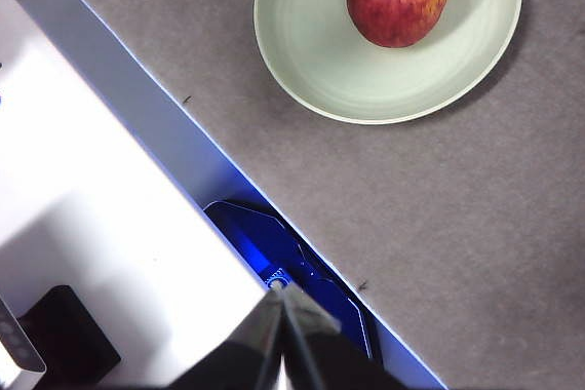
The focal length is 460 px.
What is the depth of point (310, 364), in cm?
8.8
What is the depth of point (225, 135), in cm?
39.7
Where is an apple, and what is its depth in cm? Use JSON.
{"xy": [398, 2], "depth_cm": 30.7}
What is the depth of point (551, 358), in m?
0.319
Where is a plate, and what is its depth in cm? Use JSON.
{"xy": [358, 67], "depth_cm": 38.0}
